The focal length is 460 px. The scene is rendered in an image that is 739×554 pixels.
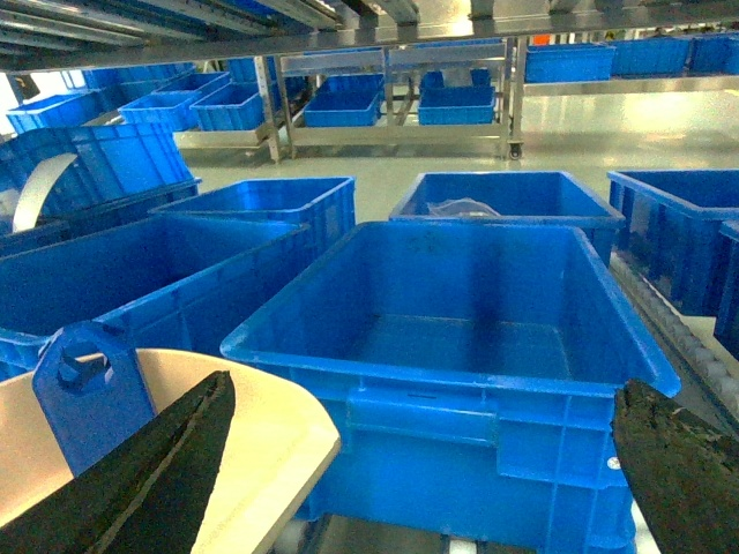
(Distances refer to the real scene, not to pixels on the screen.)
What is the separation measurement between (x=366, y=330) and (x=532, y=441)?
17.03 inches

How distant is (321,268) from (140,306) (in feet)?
0.640

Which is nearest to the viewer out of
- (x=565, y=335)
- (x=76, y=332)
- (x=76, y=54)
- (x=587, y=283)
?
(x=76, y=332)

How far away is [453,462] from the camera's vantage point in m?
0.335

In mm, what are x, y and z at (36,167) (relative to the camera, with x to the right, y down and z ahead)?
(-610, -213, 821)

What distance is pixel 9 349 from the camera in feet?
1.315

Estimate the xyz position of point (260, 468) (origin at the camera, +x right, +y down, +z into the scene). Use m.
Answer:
(-0.066, 0.104, 0.261)

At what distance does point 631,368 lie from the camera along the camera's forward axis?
34.6 centimetres

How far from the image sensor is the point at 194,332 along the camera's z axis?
1.698ft

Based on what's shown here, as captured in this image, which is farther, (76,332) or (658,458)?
(76,332)

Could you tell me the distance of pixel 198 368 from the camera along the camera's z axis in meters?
0.297

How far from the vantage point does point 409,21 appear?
92.3 centimetres

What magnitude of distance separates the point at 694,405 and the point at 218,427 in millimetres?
610

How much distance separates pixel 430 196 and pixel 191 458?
104.0 centimetres

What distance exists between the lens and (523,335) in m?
0.684

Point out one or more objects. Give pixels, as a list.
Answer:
- pale floor [647, 128]

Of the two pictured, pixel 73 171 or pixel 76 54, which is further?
pixel 76 54

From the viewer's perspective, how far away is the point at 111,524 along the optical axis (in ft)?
0.205
